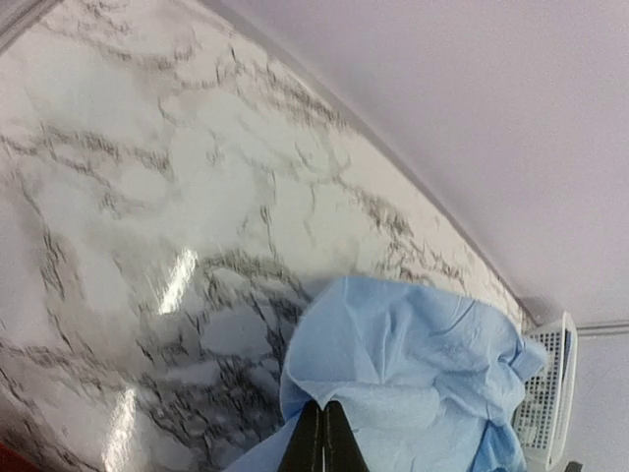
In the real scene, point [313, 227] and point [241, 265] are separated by 79 millimeters, point to point.
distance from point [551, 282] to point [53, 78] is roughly 804 millimeters
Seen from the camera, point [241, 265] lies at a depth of 243 millimeters.
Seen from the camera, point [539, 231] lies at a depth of 445 millimeters.
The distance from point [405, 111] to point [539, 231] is 297 millimeters.
